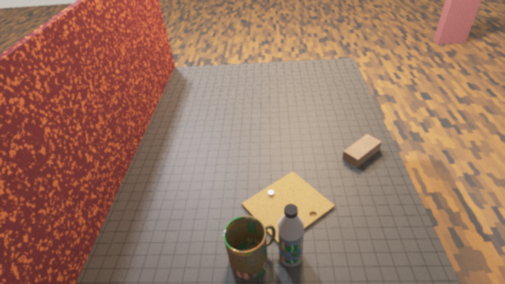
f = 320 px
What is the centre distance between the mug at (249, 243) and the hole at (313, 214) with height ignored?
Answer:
~22.2 cm
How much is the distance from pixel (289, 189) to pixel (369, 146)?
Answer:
~31.4 cm
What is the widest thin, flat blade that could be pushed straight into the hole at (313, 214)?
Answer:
~2.1 cm
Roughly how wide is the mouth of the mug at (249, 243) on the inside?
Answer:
~9.3 cm
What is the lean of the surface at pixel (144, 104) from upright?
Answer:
~0°
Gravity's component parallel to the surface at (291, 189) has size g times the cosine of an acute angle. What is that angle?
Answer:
~90°
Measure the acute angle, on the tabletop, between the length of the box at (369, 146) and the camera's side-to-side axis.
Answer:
~40°
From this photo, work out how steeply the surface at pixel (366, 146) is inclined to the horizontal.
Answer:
~1°
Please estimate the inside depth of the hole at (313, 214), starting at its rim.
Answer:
~0.7 cm
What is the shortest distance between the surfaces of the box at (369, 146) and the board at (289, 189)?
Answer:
~16.9 cm
